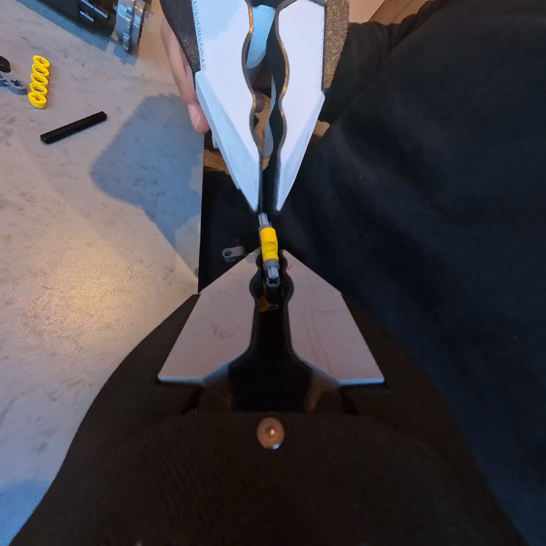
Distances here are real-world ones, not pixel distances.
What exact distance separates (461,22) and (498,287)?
15.9 cm

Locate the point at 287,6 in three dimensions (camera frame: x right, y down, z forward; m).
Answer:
(0.007, -0.126, 0.108)

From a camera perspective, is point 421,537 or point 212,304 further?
point 212,304

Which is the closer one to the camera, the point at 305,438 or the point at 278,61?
the point at 305,438

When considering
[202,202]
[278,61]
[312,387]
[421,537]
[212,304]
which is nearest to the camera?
[421,537]

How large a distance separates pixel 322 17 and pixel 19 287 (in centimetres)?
19.5

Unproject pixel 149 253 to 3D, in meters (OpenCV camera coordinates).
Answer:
(-0.081, -0.013, 0.150)

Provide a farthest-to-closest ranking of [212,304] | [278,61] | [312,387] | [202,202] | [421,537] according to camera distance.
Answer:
[202,202] → [278,61] → [212,304] → [312,387] → [421,537]

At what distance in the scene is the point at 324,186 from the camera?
0.172 m

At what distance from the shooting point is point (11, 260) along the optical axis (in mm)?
109

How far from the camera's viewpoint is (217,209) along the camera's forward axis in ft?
0.657

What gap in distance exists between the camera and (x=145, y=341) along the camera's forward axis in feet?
0.246

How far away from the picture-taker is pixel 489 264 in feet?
0.332

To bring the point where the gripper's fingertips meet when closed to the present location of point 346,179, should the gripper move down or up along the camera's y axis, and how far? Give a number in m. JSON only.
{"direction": "up", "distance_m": 0.051}

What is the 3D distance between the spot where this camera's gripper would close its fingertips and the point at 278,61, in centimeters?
9.8

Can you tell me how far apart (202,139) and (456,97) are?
0.192 metres

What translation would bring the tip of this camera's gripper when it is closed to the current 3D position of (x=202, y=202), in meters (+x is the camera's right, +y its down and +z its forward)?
(-0.061, -0.047, 0.047)

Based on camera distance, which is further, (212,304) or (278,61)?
(278,61)

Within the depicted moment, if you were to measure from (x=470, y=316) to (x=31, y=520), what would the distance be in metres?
0.148

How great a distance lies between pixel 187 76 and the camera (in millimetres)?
139

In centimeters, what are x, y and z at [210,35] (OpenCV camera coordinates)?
(-2.8, -10.4, 10.1)

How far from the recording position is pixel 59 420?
0.330ft

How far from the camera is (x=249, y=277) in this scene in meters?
0.106

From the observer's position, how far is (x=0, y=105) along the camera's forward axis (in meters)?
0.128

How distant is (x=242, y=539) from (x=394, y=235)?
0.135m

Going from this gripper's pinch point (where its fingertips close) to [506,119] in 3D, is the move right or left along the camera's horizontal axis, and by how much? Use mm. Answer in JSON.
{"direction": "right", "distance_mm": 109}

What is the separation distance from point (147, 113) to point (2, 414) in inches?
8.29
